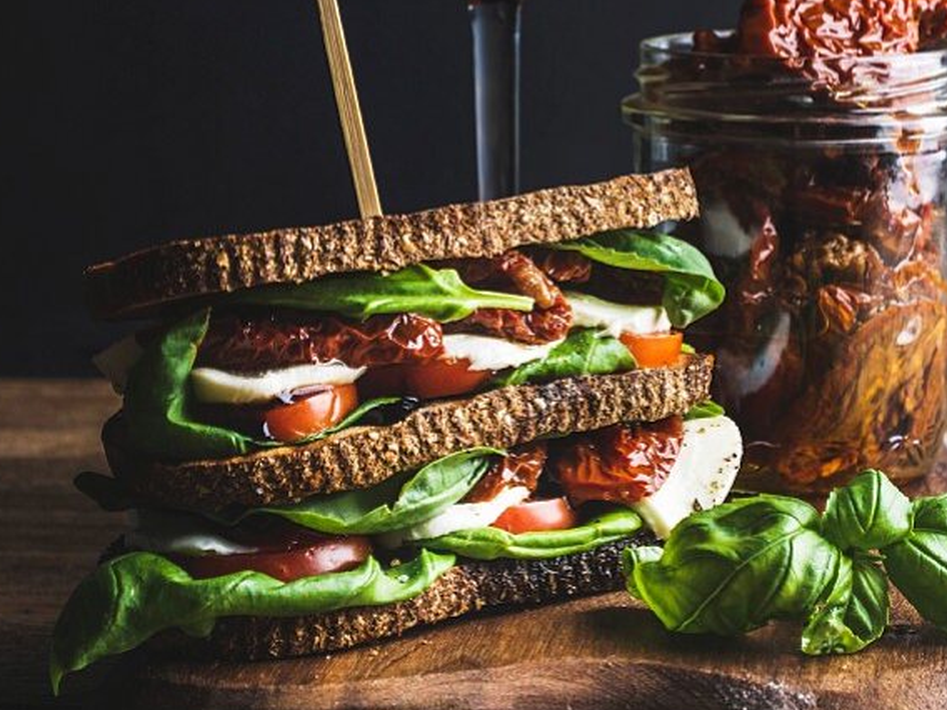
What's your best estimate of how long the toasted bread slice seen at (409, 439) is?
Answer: About 114 mm.
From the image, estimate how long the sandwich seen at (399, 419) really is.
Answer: About 128 mm.
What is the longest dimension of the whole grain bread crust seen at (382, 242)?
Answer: About 120 mm.
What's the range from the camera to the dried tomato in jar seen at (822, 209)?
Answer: About 685 mm.
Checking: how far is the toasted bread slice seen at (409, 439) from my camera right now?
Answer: About 602 mm.
